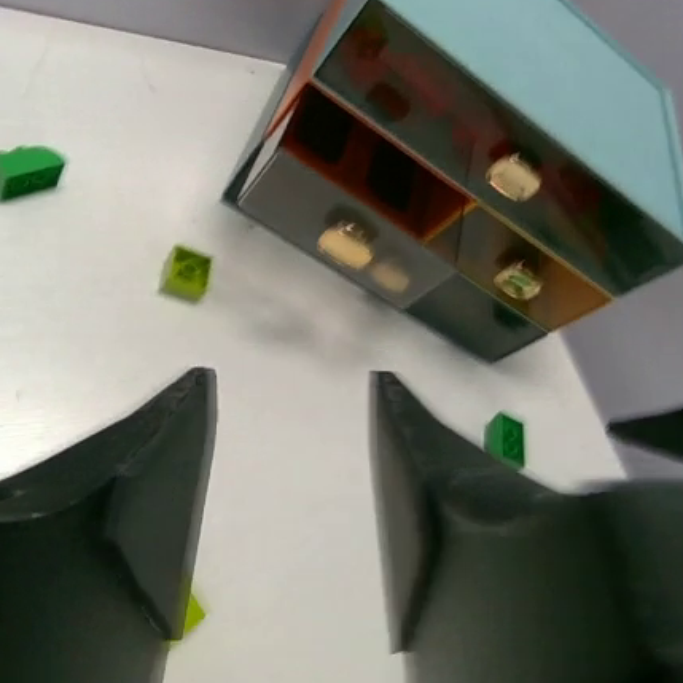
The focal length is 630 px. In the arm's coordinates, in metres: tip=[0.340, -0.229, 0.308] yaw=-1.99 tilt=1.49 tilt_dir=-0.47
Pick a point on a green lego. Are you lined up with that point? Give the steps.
Green lego: pixel (23, 171)
Spot straight below the gripper: (24, 579)
Gap right in the picture: about -0.072 m
Gap up in the picture: about 0.256 m
Picture right, in the arm's axes = (cos(yaw), sin(yaw)) = (cos(-1.99), sin(-1.99)) = (-0.407, -0.913)
Picture up, in the arm's axes = (-sin(yaw), cos(yaw)) = (0.913, -0.407)
Move = gap right * picture right + gap up * picture up = -0.072 * (-0.407, -0.913) + 0.256 * (0.913, -0.407) = (0.263, -0.038) m
New position = tip + move = (0.340, -0.229) + (0.263, -0.038) = (0.603, -0.267) m
Distance to move = sqrt(0.263^2 + (-0.038)^2) = 0.266 m
Lined up (within 0.02 m)? 0.266 >= 0.02, so no
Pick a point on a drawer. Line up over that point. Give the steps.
Drawer: pixel (290, 196)
Spot straight below the gripper: (24, 579)
Gap right in the picture: about 0.129 m
Gap up in the picture: about 0.313 m
Picture right, in the arm's axes = (cos(yaw), sin(yaw)) = (cos(-1.99), sin(-1.99)) = (-0.407, -0.913)
Picture up, in the arm's axes = (-sin(yaw), cos(yaw)) = (0.913, -0.407)
Move = gap right * picture right + gap up * picture up = 0.129 * (-0.407, -0.913) + 0.313 * (0.913, -0.407) = (0.233, -0.245) m
New position = tip + move = (0.340, -0.229) + (0.233, -0.245) = (0.573, -0.474) m
Distance to move = sqrt(0.233^2 + (-0.245)^2) = 0.338 m
Lined up before the move (within 0.02 m)? 0.338 >= 0.02, so no
